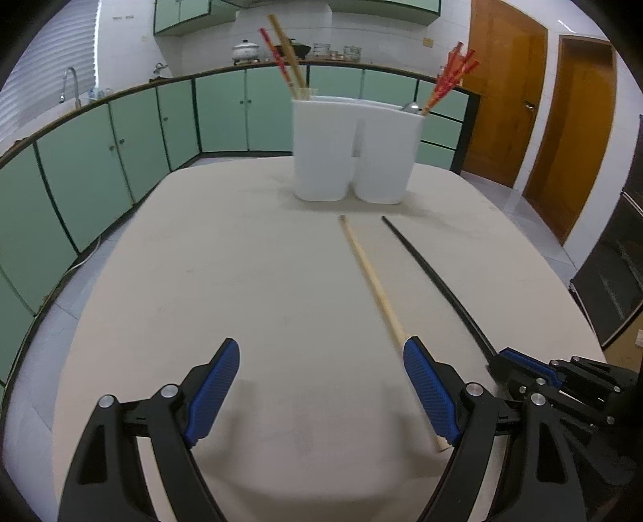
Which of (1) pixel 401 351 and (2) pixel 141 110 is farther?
(2) pixel 141 110

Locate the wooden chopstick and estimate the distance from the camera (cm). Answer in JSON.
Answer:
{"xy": [373, 281], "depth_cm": 20.1}

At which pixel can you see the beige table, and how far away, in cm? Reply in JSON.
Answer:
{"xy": [249, 281], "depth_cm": 19.4}

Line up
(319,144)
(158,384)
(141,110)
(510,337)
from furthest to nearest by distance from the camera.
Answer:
(141,110), (319,144), (510,337), (158,384)

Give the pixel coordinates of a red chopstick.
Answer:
(279, 62)

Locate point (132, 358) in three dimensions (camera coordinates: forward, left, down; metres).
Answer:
(0.134, 0.139, 0.063)

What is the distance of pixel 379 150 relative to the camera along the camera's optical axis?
24.4 centimetres

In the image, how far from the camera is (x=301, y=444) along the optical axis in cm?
11.3

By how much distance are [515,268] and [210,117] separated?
2.114 metres

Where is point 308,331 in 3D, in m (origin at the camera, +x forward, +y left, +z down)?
(0.166, 0.009, 0.040)

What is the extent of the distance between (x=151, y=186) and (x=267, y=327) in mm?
1665

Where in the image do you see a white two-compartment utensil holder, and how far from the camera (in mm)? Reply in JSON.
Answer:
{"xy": [354, 152], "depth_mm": 251}

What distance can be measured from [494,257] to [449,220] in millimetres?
77

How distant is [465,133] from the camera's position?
4.323 feet

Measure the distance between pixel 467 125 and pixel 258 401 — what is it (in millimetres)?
1911

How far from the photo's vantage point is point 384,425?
0.400 feet

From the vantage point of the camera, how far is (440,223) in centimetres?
27.7

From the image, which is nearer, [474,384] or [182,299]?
[474,384]

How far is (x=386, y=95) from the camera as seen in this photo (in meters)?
1.279

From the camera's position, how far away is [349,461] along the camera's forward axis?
0.348ft

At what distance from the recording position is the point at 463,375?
14.3 cm
